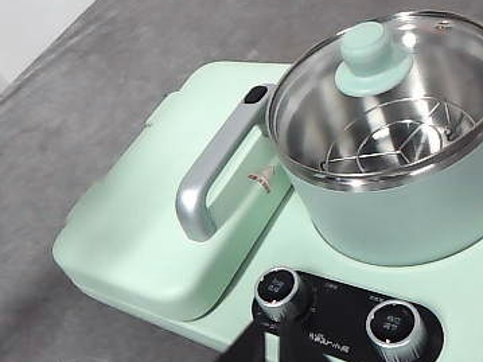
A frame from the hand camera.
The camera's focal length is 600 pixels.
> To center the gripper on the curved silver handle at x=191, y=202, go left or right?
Left
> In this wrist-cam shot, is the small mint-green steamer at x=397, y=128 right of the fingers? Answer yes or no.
Yes
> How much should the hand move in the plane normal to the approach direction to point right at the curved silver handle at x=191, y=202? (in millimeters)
Left by 55mm; down by 88mm
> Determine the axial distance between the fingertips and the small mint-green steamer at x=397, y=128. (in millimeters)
291mm
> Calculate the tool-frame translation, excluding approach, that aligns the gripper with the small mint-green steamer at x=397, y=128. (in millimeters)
Right by 86mm; down by 34mm
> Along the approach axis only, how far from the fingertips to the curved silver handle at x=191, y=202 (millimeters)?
294mm
